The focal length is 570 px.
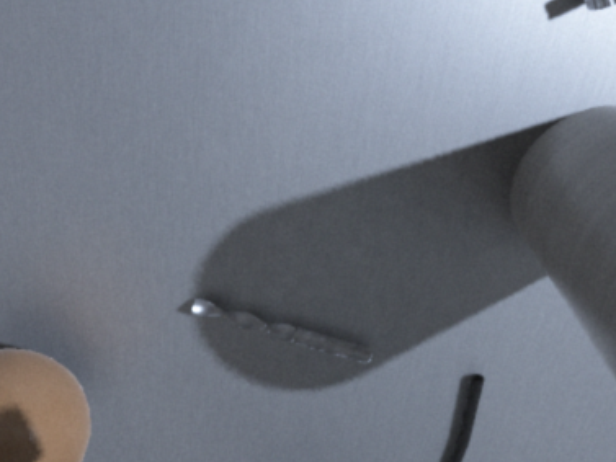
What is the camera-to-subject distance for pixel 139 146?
20.9 cm

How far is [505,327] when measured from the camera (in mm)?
263

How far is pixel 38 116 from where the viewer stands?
20.0cm

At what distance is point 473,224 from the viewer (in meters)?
0.238

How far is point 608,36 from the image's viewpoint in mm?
211

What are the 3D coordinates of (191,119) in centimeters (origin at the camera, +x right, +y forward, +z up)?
(-4.3, 20.7, 4.0)

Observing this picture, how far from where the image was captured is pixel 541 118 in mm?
222

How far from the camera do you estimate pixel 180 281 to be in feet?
0.773

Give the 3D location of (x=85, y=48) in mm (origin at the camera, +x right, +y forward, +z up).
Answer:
(-77, 192, 63)

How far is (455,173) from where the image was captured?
0.228 meters
